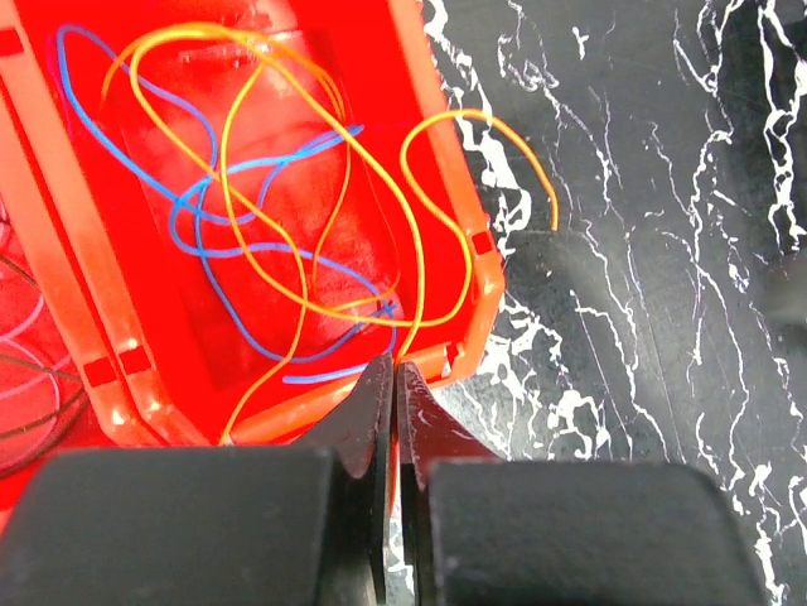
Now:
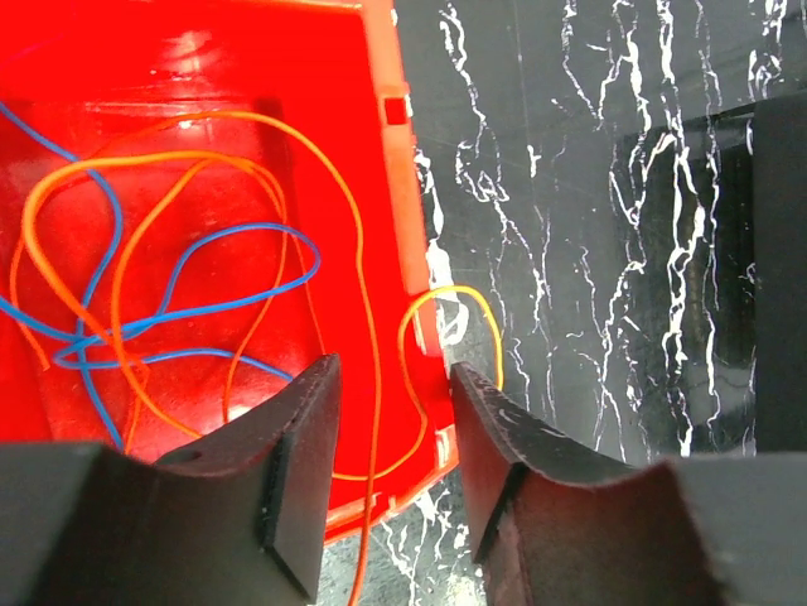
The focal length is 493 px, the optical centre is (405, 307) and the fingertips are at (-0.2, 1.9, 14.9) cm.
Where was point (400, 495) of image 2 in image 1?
[463, 340]
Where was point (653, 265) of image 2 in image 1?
[744, 133]
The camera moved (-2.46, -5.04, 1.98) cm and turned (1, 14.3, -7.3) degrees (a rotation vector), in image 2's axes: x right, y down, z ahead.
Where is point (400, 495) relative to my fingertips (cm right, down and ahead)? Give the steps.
Same point in image 1: (463, 340)
Lens distortion: small
Without the rotation = (463, 340) rotated by (-1, -14.3, 7.3) degrees = (334, 348)
Parallax in y = 348 - 495 = -147 px
Pixels from centre = 348 - 307 = 41 px
Depth = (focal length × move down - pixels from centre × move ahead) / parallax = (493 × (-5.04) - 41 × 1.98) / (-147) = (-2484.72 - 81.18) / (-147) = -2565.9 / (-147) = 17.5 cm
Right of the camera = (x - centre x) × depth / focal length = (400 - 405) × 17.5 / 493 = -0.2 cm
Down from the camera = (y - centre y) × depth / focal length = (495 - 307) × 17.5 / 493 = 6.7 cm
Offset = (right, down, depth) - fingertips = (-0.2, 6.7, 17.5) - (-0.2, 1.9, 14.9) = (0.0, 4.8, 2.6) cm
Is that point where the fingertips would close? no
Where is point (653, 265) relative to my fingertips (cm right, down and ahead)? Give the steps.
Same point in image 1: (744, 133)
Lens distortion: small
Without the rotation = (744, 133) rotated by (-1, -14.3, 7.3) degrees = (601, 195)
Parallax in y = 195 - 265 = -70 px
Pixels from centre = 195 - 307 = -112 px
Depth = (focal length × move down - pixels from centre × move ahead) / parallax = (493 × (-5.04) - (-112) × 1.98) / (-70) = (-2484.72 - (-221.76)) / (-70) = -2262.96 / (-70) = 32.3 cm
Right of the camera ≈ 16.4 cm
Down from the camera ≈ -2.8 cm
Offset = (right, down, depth) - fingertips = (16.4, -2.8, 32.3) - (-0.2, 1.9, 14.9) = (16.6, -4.7, 17.4) cm
Is that point where the fingertips would close? no
